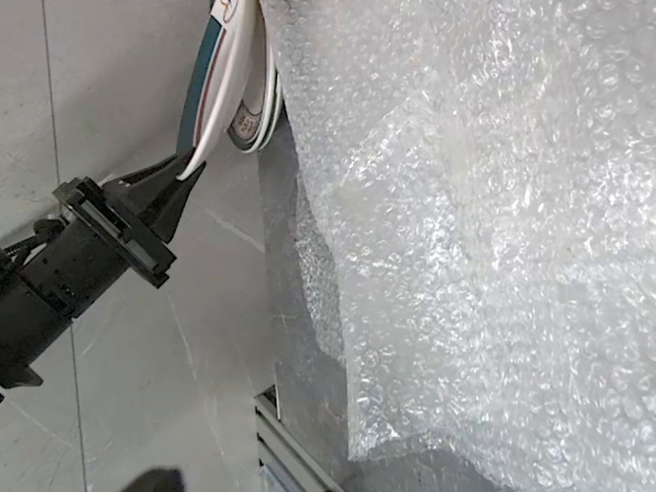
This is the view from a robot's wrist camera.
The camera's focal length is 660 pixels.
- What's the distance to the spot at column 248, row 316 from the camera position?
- Around 85 centimetres.
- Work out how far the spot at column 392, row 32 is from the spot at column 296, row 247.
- Around 30 centimetres.
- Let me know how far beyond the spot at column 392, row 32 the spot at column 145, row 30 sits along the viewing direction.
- Around 36 centimetres.
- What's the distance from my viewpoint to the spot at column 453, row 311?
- Around 40 centimetres.
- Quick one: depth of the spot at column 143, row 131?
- Around 79 centimetres.
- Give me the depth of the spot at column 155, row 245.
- Around 60 centimetres.
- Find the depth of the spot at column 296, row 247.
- Around 68 centimetres.
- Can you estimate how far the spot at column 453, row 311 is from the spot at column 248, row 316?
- Around 48 centimetres.
